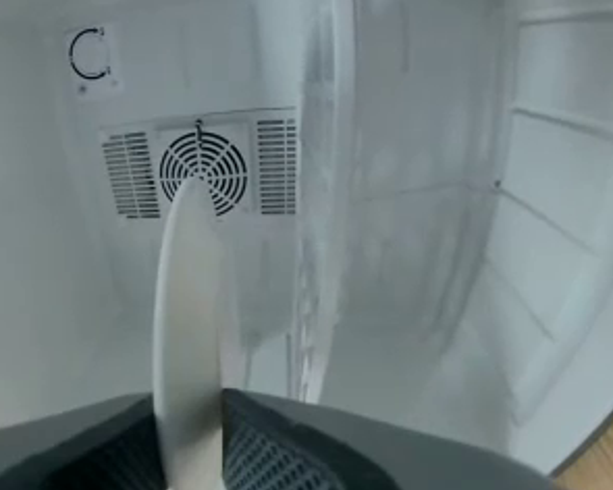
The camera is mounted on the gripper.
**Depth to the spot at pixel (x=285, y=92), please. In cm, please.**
24.1 cm

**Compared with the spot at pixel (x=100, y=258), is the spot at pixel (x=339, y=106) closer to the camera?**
yep

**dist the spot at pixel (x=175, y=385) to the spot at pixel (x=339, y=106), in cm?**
10.1 cm

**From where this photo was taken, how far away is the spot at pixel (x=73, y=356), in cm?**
23.2 cm

